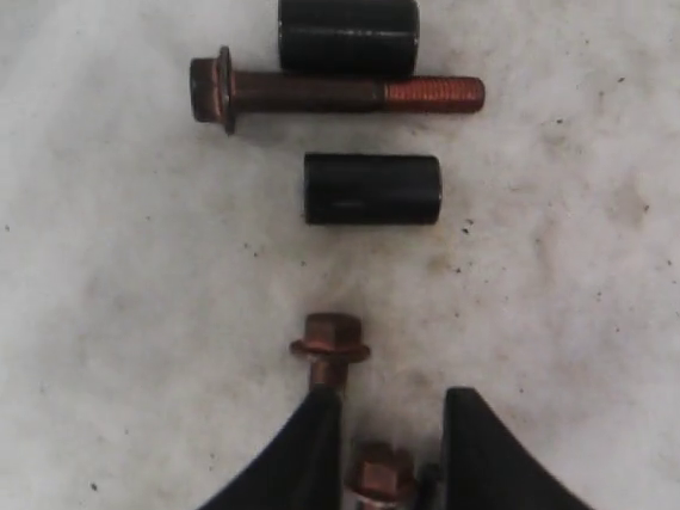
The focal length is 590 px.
will need to grip the black sleeve, how wide is it
about 1.7 centimetres
camera to the rusty bolt distance pls
about 14.6 centimetres
The length of the black sleeve is what?
about 3.3 centimetres
